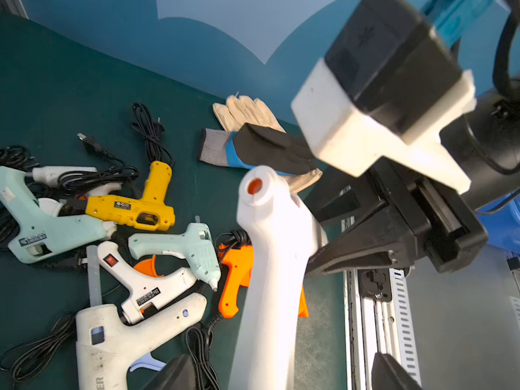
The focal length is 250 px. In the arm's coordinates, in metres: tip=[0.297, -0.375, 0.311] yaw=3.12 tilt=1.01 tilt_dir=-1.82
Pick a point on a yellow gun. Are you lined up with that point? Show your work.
Yellow gun: pixel (148, 214)
Where the gripper would land, going straight down: (212, 361)
Offset right in the picture ≈ -0.119 m
Offset up in the picture ≈ 0.178 m
Picture right, in the arm's axes = (cos(yaw), sin(yaw)) = (cos(3.12), sin(3.12)) = (-1.000, 0.022)
Picture up, in the arm's axes = (-sin(yaw), cos(yaw)) = (-0.022, -1.000)
Move = offset right × picture right + offset up × picture up = -0.119 × (-1.000, 0.022) + 0.178 × (-0.022, -1.000) = (0.115, -0.181) m
Goal = tip + move = (0.297, -0.375) + (0.115, -0.181) = (0.412, -0.556) m
Distance to move = √(0.115² + (-0.181)²) = 0.214 m
Lined up (within 0.02 m)? 0.214 ≥ 0.02, so no
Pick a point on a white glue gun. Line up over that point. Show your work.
White glue gun: pixel (279, 223)
Where the gripper would land, going straight down: (212, 361)
Offset right in the picture ≈ -0.003 m
Offset up in the picture ≈ 0.053 m
Picture right, in the arm's axes = (cos(yaw), sin(yaw)) = (cos(3.12), sin(3.12)) = (-1.000, 0.022)
Picture up, in the arm's axes = (-sin(yaw), cos(yaw)) = (-0.022, -1.000)
Move = offset right × picture right + offset up × picture up = -0.003 × (-1.000, 0.022) + 0.053 × (-0.022, -1.000) = (0.002, -0.053) m
Goal = tip + move = (0.297, -0.375) + (0.002, -0.053) = (0.299, -0.428) m
Distance to move = √(0.002² + (-0.053)²) = 0.053 m
Lined up before the move (within 0.02 m)? 0.053 ≥ 0.02, so no
